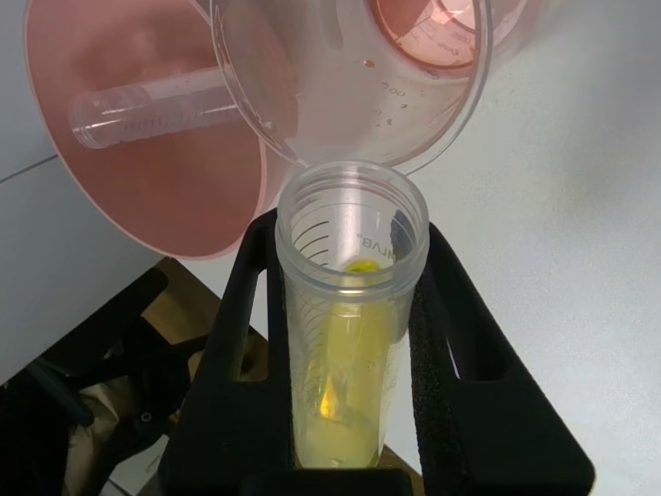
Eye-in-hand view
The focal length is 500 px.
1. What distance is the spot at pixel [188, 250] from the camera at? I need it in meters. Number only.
0.26
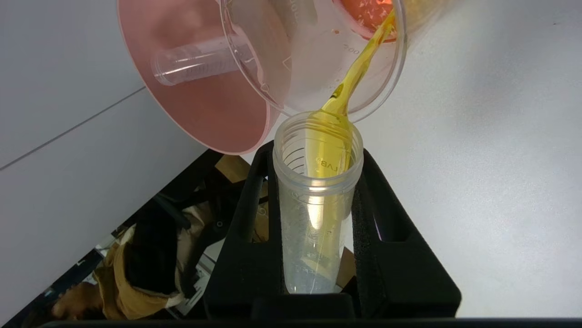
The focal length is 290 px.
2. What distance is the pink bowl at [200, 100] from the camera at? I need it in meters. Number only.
0.29
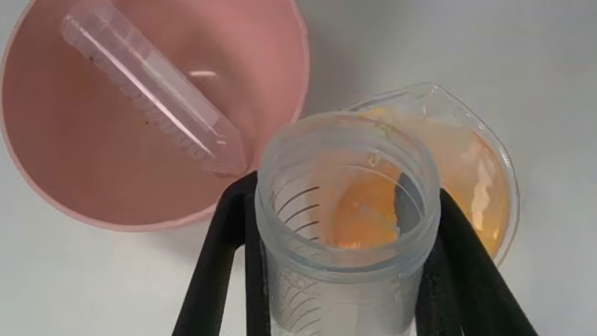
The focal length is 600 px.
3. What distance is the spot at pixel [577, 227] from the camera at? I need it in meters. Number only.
0.31
